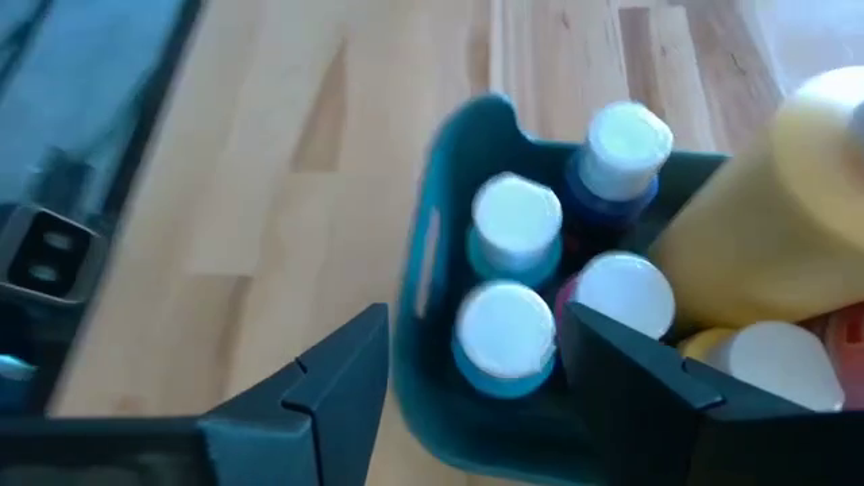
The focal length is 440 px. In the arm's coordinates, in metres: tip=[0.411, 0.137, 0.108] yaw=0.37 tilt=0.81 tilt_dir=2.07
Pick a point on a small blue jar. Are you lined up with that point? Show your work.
Small blue jar: at (506, 335)
Spot straight below the gripper: (486, 334)
Error right in the picture: about 0.005 m
Error up in the picture: about 0.000 m
Picture right, in the arm's axes = (cos(yaw), sin(yaw)) = (cos(0.37), sin(0.37)) = (0.932, 0.362)
Picture up, in the arm's axes = (-sin(yaw), cos(yaw)) = (-0.362, 0.932)
Move = error right * picture right + error up * picture up = 0.005 * (0.932, 0.362) + 0.000 * (-0.362, 0.932) = (0.005, 0.002) m
New position = tip + move = (0.411, 0.137) + (0.005, 0.002) = (0.416, 0.139) m
Length of the move = sqrt(0.005^2 + 0.002^2) = 0.005 m
Lined up (within 0.02 m)? 0.005 < 0.02, so yes
